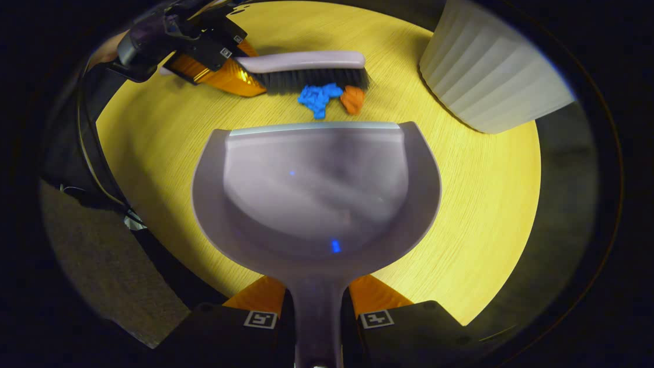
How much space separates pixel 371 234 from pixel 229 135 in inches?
6.97

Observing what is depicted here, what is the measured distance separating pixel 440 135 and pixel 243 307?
27.5cm

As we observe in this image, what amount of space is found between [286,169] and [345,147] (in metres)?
0.060

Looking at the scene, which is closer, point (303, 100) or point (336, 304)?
point (336, 304)

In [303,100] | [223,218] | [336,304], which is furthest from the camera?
[303,100]

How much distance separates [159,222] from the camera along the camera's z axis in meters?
0.187

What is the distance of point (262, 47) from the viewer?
0.755ft

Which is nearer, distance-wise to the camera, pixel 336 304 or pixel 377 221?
pixel 336 304

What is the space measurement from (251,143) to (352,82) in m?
0.138

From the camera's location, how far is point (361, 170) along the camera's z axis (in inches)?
6.69

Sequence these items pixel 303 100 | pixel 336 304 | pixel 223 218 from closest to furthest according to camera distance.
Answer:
pixel 336 304 < pixel 223 218 < pixel 303 100

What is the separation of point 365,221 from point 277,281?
0.093 metres

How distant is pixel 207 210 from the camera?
0.426 ft

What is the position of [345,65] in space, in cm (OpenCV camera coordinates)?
(2.2, -14.1, 15.8)

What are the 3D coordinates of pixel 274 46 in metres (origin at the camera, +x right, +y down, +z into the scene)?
(-0.086, -0.270, 0.230)

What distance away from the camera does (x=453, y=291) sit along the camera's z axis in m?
0.175

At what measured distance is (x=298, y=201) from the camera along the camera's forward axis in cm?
16.4

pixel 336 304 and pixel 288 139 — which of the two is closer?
pixel 336 304

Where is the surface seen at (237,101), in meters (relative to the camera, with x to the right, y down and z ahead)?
(-0.117, -0.125, 0.208)

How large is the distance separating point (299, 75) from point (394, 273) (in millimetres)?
275

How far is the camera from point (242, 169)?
0.553 feet

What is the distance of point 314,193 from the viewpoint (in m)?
0.166

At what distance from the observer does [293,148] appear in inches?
6.74
